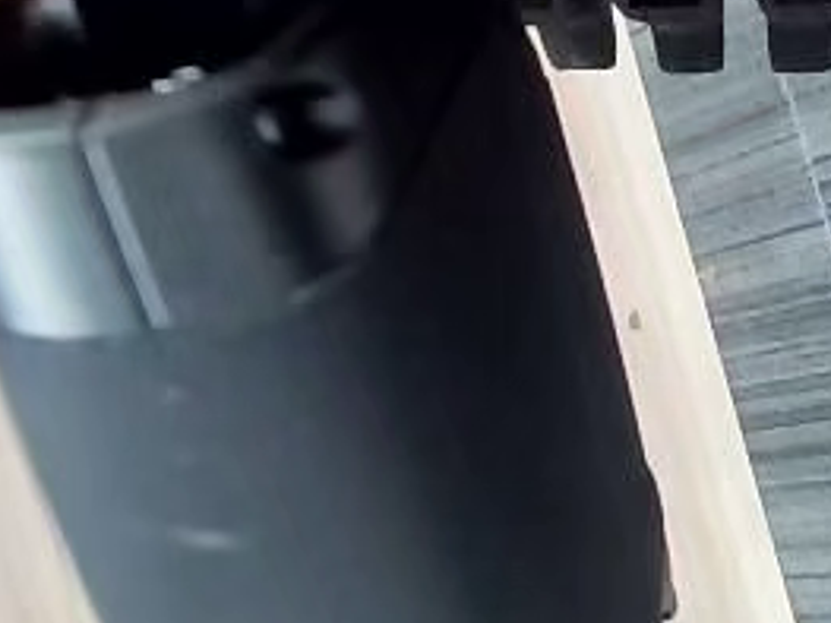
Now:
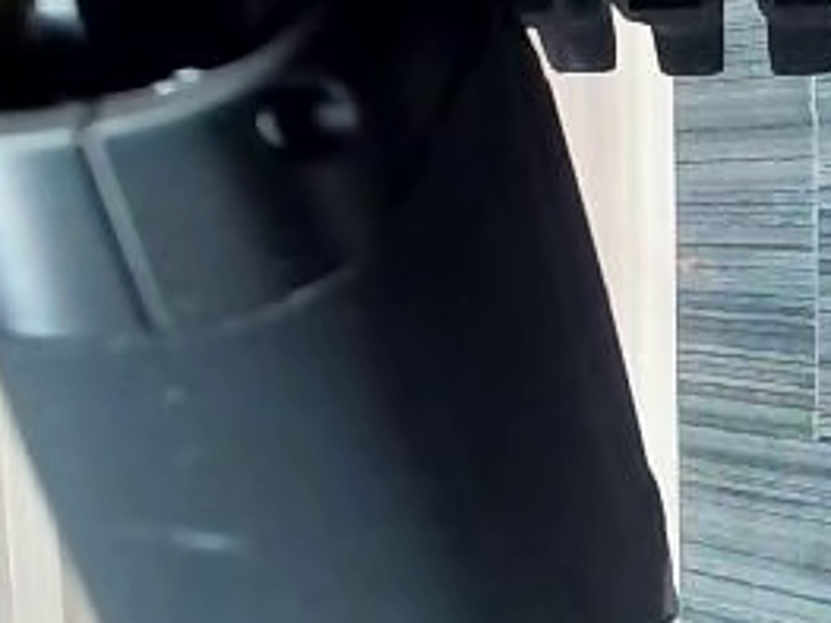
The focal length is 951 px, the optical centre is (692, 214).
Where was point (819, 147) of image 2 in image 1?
[802, 121]
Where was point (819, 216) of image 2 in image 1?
[821, 188]
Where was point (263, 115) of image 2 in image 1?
on the gripper
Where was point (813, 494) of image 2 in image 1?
out of view
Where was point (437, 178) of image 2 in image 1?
on the gripper
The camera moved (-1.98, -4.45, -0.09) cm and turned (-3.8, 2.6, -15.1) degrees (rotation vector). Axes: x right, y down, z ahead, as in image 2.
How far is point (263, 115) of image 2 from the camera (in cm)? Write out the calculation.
Same point in image 1: it moves with the camera, so can't triangulate
Depth ≈ 4.9 cm
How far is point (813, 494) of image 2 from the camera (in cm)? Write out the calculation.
Same point in image 1: out of view, so can't triangulate
Depth ≈ 68.1 cm
